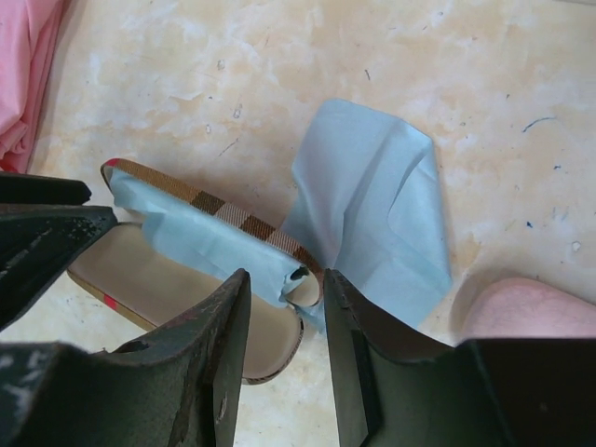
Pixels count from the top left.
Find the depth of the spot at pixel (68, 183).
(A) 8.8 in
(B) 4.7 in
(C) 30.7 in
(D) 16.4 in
(A)
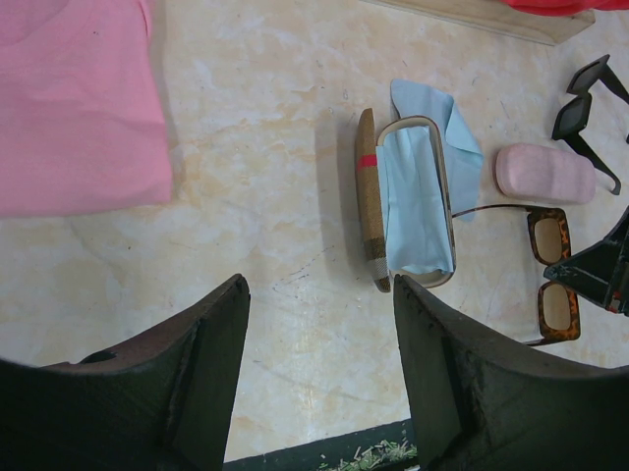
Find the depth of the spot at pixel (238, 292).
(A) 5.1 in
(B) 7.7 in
(A)
